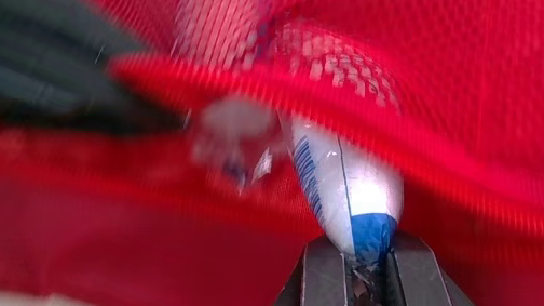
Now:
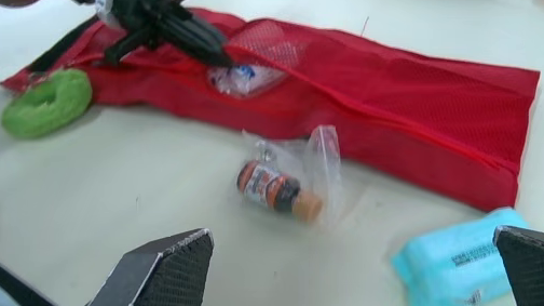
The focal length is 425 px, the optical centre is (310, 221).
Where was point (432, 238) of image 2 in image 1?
out of view
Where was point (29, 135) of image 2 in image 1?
out of view
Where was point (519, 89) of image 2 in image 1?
out of view
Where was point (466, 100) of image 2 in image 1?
out of view
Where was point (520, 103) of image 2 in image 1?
out of view
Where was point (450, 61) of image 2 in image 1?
out of view
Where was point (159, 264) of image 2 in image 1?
on the gripper
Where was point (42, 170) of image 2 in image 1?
out of view
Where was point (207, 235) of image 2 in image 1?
on the gripper
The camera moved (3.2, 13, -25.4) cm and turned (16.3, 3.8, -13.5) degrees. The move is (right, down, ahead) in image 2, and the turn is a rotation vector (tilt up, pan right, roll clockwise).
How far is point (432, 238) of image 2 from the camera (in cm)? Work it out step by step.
Match in image 1: out of view, so can't triangulate
Depth by eye ≈ 26.3 cm
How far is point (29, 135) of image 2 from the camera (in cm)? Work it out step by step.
Match in image 1: out of view, so can't triangulate
Depth by eye ≈ 35.5 cm
